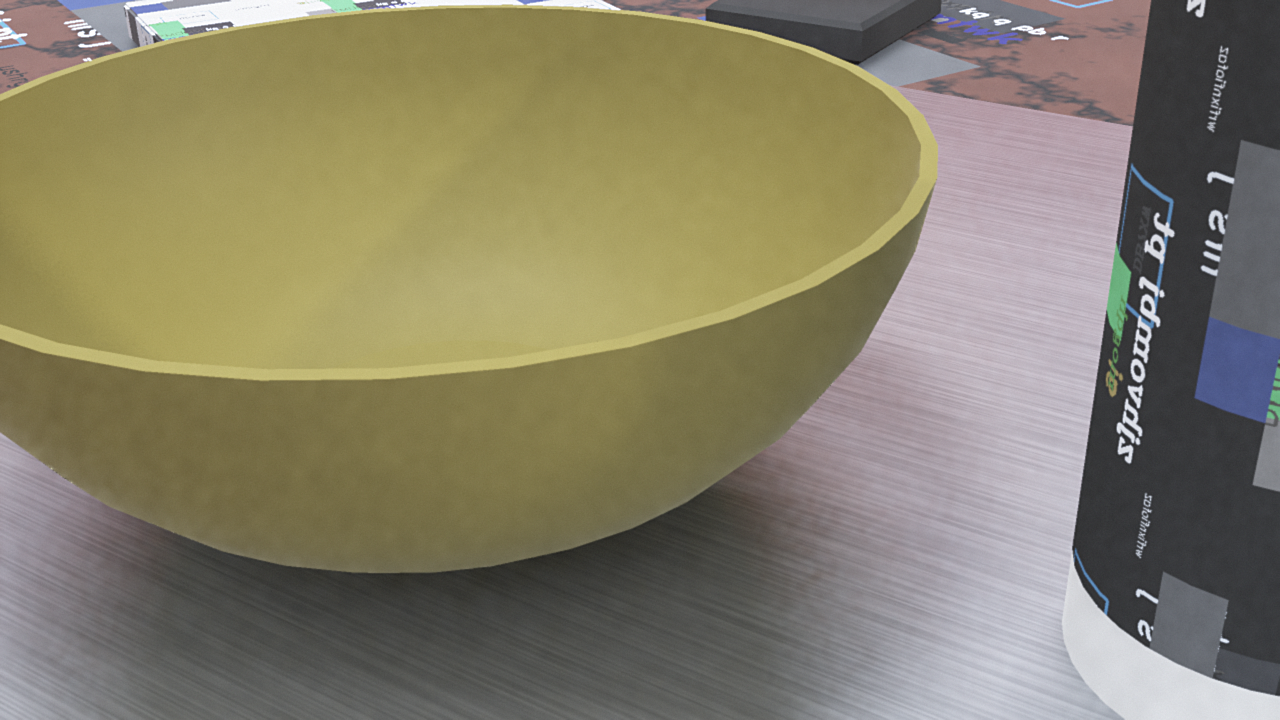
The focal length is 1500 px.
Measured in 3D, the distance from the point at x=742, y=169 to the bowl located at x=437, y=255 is 7.5 centimeters.
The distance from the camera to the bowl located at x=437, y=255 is 35.4 centimeters.
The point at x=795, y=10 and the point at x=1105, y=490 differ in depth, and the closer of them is the point at x=1105, y=490.
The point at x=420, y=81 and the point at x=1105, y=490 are 20.1 centimeters apart.
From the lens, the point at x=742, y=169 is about 33.5 centimeters away.
